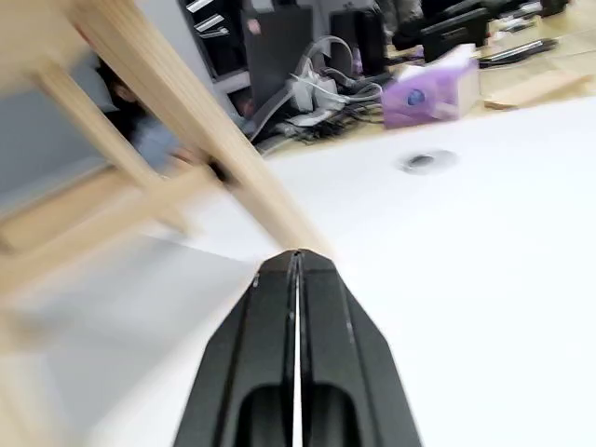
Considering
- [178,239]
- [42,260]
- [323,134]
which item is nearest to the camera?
[42,260]

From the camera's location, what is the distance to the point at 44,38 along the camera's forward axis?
6.69 inches

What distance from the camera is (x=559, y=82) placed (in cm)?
37.7

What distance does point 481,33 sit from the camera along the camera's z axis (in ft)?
2.671

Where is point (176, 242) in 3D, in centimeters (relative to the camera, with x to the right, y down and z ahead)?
(-15.5, 0.4, 36.1)

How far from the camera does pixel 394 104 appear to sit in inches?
17.63

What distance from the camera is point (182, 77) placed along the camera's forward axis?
0.511 feet

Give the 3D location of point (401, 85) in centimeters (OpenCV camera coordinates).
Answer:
(16.0, -23.9, 43.7)

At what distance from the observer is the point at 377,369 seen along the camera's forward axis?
0.193 ft

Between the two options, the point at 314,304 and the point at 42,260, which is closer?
the point at 314,304

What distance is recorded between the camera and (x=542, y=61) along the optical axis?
1.657 ft

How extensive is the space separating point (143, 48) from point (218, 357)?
160 millimetres

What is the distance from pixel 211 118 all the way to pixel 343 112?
0.520 metres

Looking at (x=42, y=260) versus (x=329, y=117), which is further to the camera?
(x=329, y=117)

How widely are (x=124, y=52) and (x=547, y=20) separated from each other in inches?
48.26

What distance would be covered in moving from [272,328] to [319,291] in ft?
0.050

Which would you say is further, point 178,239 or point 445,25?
point 445,25

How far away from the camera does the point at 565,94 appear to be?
0.357 metres

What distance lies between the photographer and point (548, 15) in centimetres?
87.6

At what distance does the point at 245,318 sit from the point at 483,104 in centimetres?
50.5

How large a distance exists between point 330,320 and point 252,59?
707 mm

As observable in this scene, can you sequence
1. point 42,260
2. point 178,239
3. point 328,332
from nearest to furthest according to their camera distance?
point 328,332 → point 42,260 → point 178,239

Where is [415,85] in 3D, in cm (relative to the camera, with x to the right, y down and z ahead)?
(17.5, -23.0, 42.1)
